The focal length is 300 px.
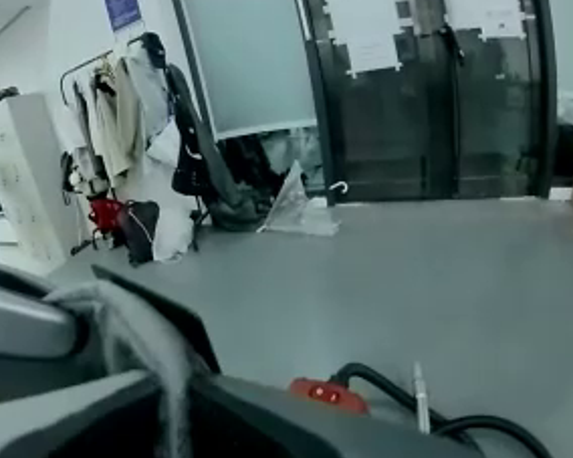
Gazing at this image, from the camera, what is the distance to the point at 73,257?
223.4 cm

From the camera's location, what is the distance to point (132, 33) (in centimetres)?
185.8

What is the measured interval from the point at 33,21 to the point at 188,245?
2.668 metres

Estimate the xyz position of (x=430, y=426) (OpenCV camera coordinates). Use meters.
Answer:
(0.472, 0.581, 0.863)

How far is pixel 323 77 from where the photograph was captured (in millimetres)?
2204

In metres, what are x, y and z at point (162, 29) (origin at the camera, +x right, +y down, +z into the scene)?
(-0.811, -1.489, 1.857)

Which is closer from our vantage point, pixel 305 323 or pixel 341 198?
pixel 305 323

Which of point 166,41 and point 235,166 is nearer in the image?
point 166,41

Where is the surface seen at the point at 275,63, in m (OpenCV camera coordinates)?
(-0.026, -1.257, 2.208)

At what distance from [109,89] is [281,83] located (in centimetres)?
130.3

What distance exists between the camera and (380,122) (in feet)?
7.496

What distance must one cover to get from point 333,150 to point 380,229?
72.3cm

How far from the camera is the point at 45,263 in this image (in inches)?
101.79

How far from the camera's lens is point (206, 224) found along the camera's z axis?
8.210 ft

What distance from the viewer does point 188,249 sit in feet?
7.049

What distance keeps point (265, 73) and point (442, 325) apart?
2022 mm

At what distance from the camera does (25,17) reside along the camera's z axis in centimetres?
183.3

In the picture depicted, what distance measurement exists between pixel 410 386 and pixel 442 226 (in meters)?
1.284

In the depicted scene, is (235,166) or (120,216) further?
(235,166)

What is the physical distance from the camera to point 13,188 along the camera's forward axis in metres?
2.253

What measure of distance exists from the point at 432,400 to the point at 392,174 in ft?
5.819
